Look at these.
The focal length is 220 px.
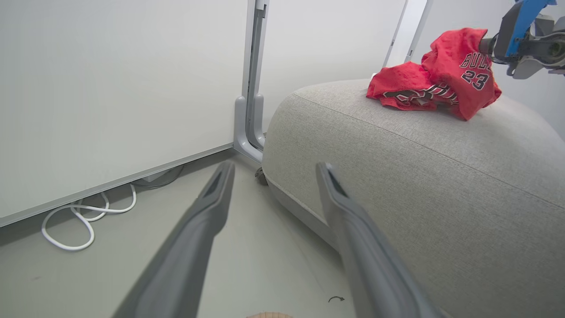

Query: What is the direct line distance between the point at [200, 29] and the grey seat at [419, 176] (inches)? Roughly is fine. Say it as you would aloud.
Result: twenty-one inches
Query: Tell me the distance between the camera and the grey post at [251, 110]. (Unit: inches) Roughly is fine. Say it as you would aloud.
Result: twenty-nine inches
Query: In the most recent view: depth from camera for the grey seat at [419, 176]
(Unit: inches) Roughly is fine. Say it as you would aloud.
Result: twelve inches
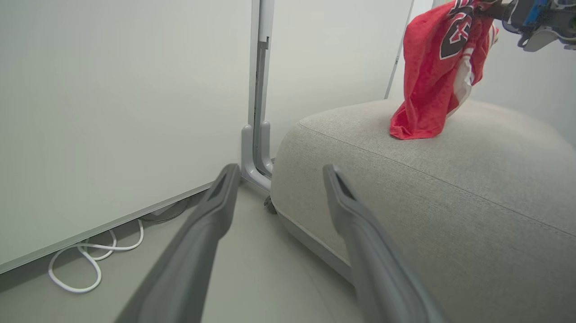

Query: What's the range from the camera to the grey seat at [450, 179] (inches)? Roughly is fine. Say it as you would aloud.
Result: twelve inches
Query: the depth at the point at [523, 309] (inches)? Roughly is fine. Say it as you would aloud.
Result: nine inches
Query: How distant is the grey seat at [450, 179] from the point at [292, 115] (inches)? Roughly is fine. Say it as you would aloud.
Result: twenty-four inches
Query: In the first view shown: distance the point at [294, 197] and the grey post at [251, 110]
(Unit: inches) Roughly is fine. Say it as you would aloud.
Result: fifteen inches
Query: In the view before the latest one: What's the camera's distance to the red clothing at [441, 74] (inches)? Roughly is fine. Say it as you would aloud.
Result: thirteen inches
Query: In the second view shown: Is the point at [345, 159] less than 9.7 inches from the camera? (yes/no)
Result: no
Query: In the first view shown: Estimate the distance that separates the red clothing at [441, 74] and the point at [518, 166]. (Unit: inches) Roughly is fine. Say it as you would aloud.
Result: six inches
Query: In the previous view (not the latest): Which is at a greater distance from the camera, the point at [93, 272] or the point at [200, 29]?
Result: the point at [200, 29]
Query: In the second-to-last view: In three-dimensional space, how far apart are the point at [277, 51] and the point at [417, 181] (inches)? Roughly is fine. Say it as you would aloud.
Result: twenty-three inches
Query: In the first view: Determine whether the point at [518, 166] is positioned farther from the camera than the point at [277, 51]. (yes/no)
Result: no
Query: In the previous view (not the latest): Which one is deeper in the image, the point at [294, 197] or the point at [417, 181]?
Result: the point at [294, 197]
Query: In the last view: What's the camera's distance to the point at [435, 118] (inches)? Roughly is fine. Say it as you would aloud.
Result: fifteen inches
